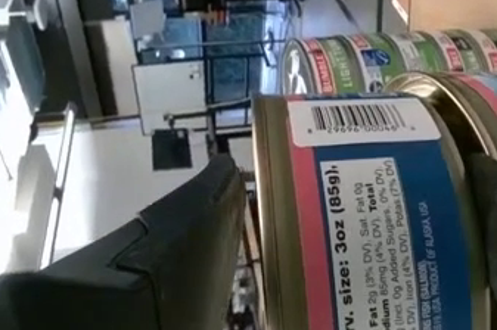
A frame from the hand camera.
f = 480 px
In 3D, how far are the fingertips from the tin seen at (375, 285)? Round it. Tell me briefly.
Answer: The tin seen at (375, 285) is located 3 centimeters from the end effector's fingertips.
